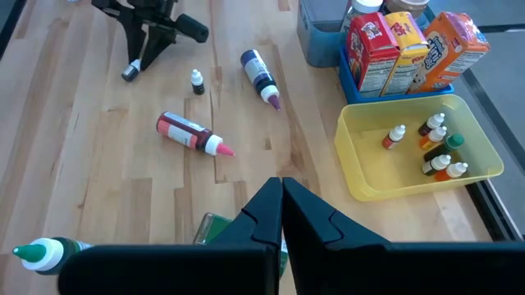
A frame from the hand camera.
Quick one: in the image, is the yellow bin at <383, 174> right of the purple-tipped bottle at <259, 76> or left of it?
right
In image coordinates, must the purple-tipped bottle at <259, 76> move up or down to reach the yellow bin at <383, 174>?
down
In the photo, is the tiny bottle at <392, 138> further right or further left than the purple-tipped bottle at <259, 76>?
right
